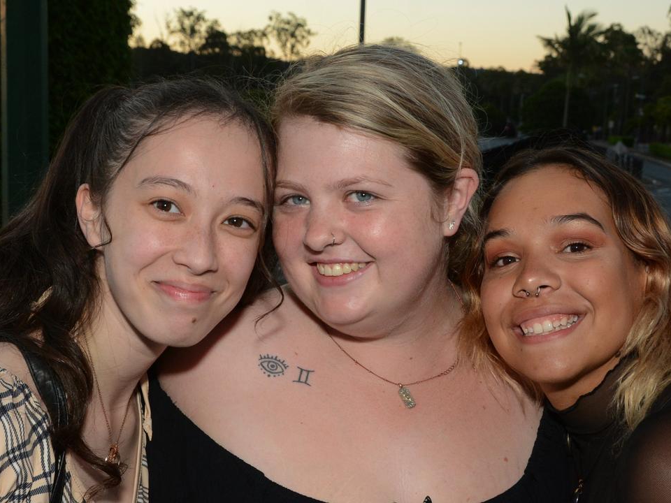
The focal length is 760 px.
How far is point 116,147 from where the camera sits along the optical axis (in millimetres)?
2175

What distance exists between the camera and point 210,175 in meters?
2.11

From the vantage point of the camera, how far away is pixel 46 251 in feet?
7.34

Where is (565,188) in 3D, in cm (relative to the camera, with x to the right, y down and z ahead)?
(72, -20, 236)

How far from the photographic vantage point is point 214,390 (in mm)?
2463

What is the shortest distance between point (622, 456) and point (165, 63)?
3492cm

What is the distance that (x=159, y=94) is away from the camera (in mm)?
2259

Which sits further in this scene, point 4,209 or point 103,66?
point 103,66

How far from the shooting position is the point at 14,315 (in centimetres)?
209

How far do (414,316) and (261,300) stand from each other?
22.3 inches

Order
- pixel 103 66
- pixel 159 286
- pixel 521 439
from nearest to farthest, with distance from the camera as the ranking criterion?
pixel 159 286, pixel 521 439, pixel 103 66

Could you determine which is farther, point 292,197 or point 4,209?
point 4,209

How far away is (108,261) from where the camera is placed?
84.7 inches

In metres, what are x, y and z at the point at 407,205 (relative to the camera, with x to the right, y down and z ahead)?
(0.22, -0.14, 2.31)

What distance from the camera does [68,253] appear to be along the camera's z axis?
7.34ft

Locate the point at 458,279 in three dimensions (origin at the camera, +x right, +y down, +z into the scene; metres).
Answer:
(0.46, 0.11, 2.84)

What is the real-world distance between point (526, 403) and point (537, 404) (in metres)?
0.05

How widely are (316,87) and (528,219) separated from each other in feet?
2.54

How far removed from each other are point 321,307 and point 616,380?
3.04ft

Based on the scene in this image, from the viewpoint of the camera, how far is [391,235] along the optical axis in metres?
2.27

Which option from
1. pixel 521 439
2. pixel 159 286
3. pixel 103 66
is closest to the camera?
pixel 159 286

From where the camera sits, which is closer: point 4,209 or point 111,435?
point 111,435

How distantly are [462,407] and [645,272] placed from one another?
2.44 ft
